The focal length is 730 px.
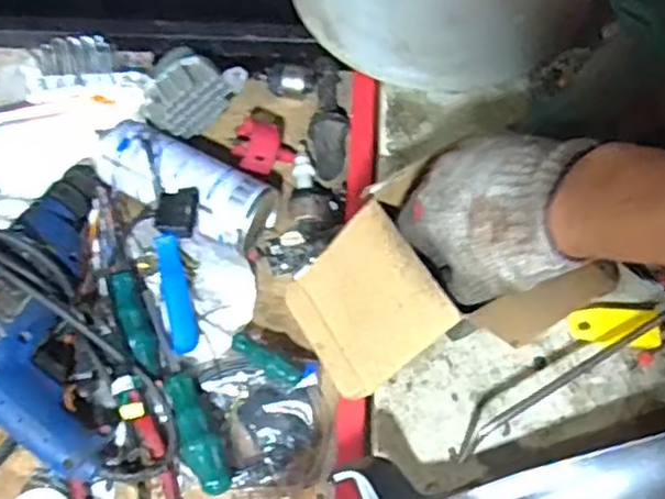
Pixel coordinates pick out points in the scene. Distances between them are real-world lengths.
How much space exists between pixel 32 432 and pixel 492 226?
37.5 cm

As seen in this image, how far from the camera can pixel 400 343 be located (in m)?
0.47

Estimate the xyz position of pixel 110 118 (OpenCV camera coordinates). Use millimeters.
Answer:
(-212, -125, 698)

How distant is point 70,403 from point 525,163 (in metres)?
0.42

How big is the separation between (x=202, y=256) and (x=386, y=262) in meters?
0.22

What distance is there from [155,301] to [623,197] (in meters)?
0.41

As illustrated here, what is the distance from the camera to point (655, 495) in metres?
0.42

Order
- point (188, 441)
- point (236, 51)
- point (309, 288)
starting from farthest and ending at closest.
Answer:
point (236, 51) > point (188, 441) > point (309, 288)

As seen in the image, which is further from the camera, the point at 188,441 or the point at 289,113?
the point at 289,113

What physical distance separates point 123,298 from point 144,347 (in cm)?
4.6

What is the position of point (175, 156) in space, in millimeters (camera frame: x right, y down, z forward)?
(-136, -81, 635)

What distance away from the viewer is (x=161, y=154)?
635 mm

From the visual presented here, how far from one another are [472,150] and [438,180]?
30mm

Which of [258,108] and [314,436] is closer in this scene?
[314,436]

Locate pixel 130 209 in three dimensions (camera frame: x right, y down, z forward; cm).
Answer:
(-18.8, -3.7, 68.1)

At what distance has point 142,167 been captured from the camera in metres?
0.64

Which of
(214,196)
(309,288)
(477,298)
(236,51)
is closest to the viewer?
(477,298)

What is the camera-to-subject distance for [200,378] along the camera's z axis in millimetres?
608

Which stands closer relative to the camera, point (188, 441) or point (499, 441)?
point (499, 441)

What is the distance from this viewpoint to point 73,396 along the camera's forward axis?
0.61m

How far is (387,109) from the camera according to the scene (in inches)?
22.31

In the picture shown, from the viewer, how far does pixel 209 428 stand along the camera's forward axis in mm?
575

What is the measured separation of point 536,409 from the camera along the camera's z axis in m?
0.47
